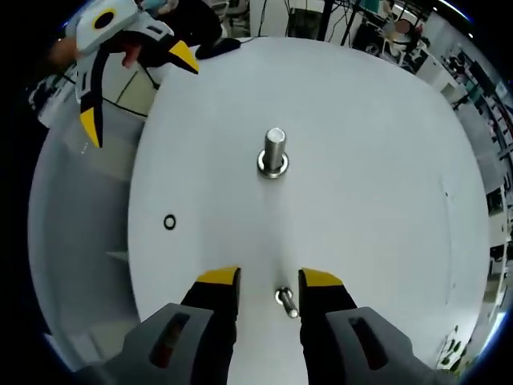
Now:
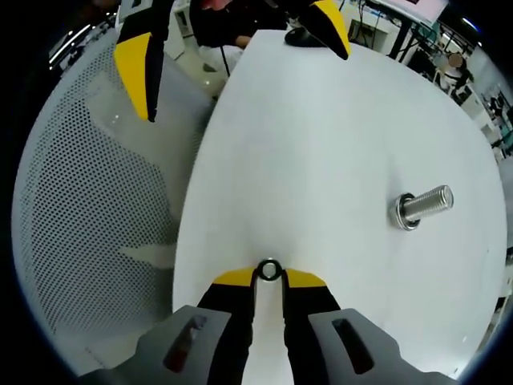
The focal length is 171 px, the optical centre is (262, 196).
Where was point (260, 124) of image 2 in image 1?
[168, 134]
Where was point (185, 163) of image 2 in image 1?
[130, 170]
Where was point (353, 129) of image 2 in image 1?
[231, 116]
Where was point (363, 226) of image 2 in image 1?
[234, 182]
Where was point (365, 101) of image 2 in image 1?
[251, 89]
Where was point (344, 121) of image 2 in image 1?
[225, 113]
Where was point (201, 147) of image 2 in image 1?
[137, 158]
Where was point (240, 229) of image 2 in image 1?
[157, 200]
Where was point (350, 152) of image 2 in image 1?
[226, 134]
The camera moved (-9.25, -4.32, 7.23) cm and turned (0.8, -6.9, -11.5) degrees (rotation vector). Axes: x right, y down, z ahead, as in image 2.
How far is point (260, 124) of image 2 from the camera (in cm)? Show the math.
Match in image 1: (168, 134)
Lens distortion: too large to triangulate
Estimated depth ≈ 16.1 cm
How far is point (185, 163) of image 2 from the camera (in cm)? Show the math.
Match in image 1: (130, 170)
Lens distortion: too large to triangulate
Estimated depth ≈ 16.5 cm
